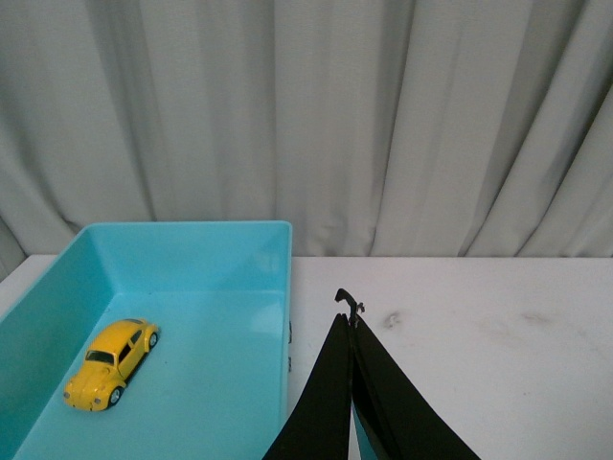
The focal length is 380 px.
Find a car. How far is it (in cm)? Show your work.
Pixel: (124, 342)
Opposite edges: (87, 348), (130, 376)
Apparent span = sqrt((130 - 87)^2 + (376 - 348)^2) = 51 px
Real span: about 4.8 cm
Depth = focal length * real span / apparent span = 380 * 4.8 / 51 = 35.8 cm
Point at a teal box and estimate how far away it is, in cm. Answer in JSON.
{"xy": [205, 397], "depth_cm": 36.4}
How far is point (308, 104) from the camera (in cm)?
41.1
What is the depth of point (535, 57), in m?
0.398
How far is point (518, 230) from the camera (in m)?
0.533
